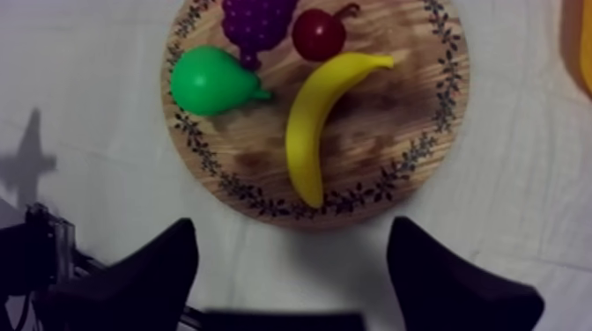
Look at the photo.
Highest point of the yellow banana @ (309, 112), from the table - 1.5 inches.
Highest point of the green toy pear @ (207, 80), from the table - 2.4 inches.
